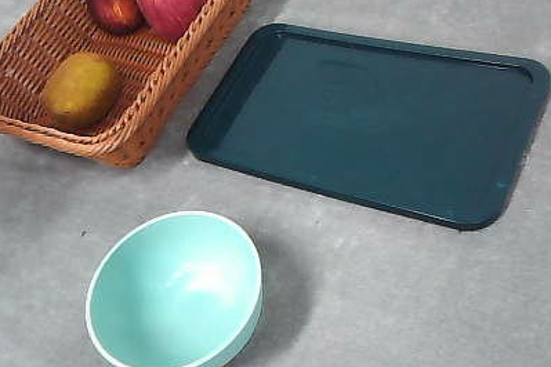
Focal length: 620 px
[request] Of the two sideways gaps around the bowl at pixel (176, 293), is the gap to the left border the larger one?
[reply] No.
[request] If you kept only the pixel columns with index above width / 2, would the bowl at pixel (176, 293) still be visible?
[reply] No.
